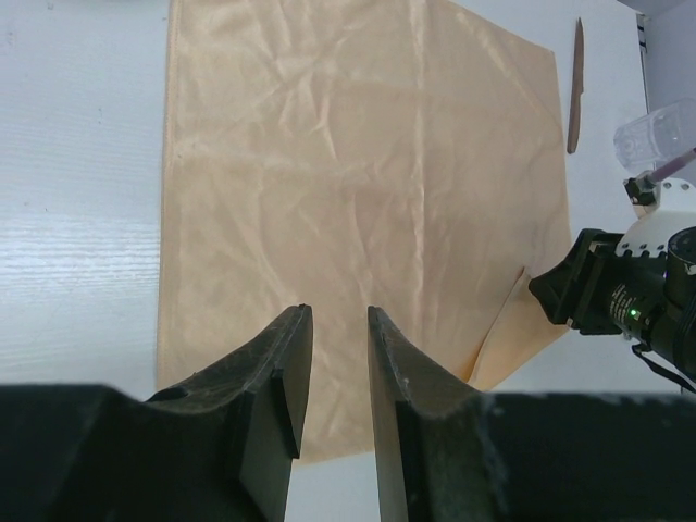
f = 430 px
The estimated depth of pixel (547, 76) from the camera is 22.6 inches.
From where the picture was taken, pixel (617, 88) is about 26.0 inches away.
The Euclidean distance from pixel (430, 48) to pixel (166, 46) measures 11.0 inches.
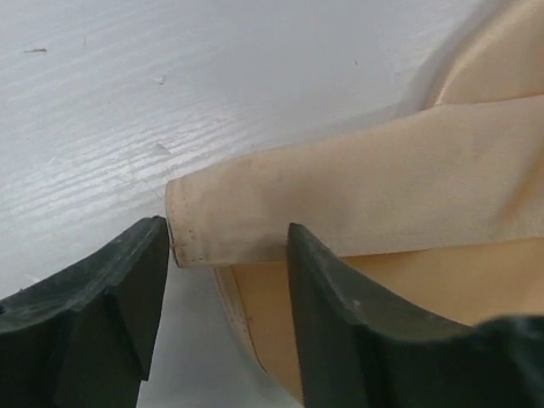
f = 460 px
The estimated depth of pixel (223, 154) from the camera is 7.0 inches.
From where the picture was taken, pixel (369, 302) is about 3.3 inches away.
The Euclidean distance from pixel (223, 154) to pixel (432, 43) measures 3.8 inches.
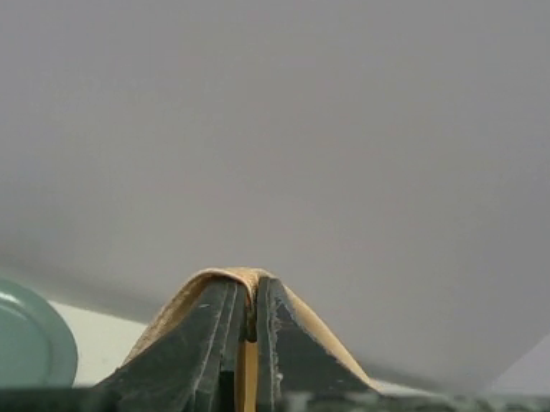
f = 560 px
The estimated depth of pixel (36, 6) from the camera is 21.5 inches.
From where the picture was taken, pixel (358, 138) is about 27.1 inches away.
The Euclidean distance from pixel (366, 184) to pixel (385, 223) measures 3.1 inches.
